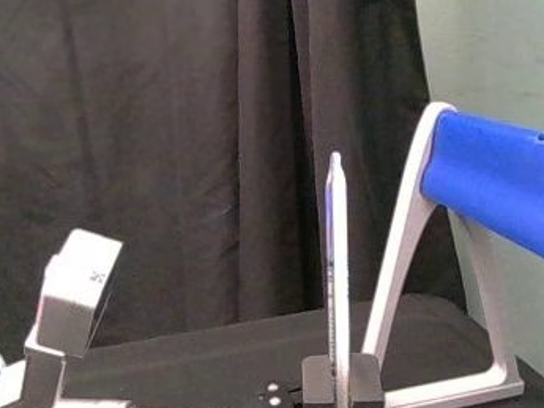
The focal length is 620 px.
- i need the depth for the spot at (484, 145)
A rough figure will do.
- I'd estimate 42 cm.
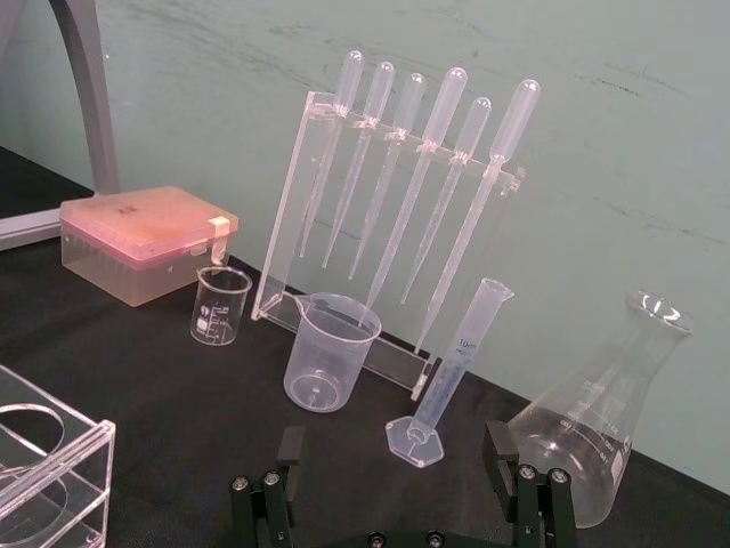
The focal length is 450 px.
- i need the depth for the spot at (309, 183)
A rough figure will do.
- I'd estimate 34 cm.
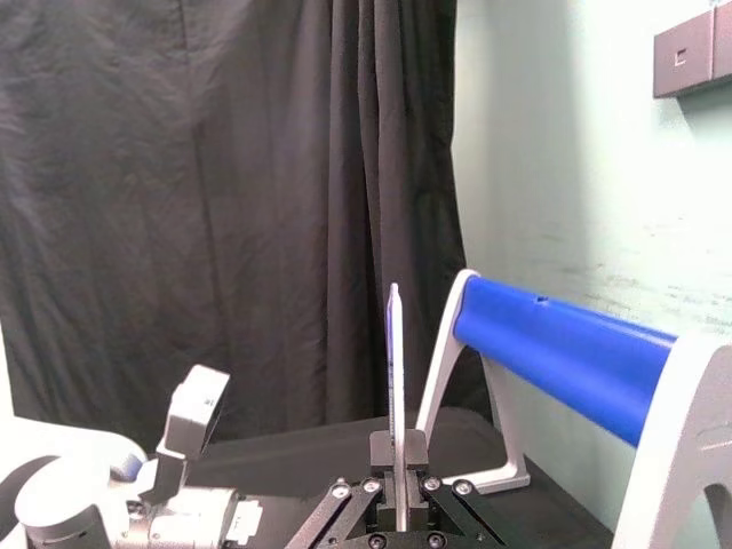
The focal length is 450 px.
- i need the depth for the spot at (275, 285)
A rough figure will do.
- I'd estimate 119 cm.
